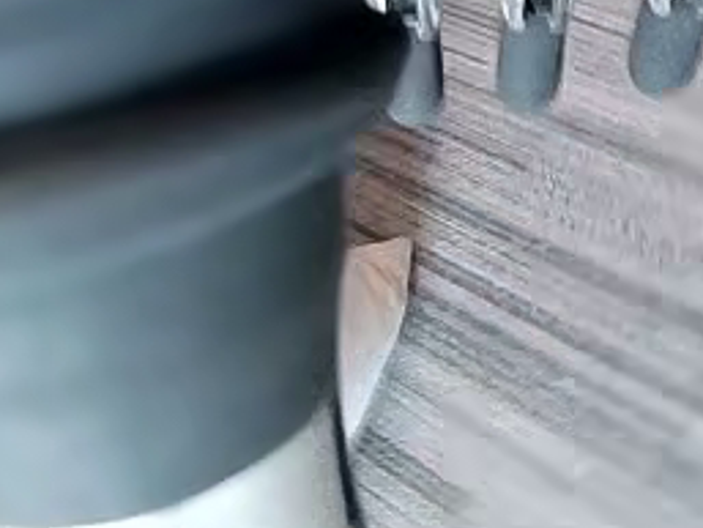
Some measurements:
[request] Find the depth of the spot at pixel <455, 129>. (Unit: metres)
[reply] About 0.69 metres.
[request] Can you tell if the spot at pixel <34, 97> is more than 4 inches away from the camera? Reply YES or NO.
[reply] NO
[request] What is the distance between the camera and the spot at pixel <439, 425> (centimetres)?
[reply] It's roughly 67 centimetres from the lens.
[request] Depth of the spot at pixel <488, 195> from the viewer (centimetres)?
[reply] I'd say 67 centimetres.
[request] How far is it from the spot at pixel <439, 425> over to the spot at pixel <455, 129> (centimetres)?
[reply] Around 24 centimetres, point to point.
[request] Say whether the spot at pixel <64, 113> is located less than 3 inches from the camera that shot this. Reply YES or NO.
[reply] YES
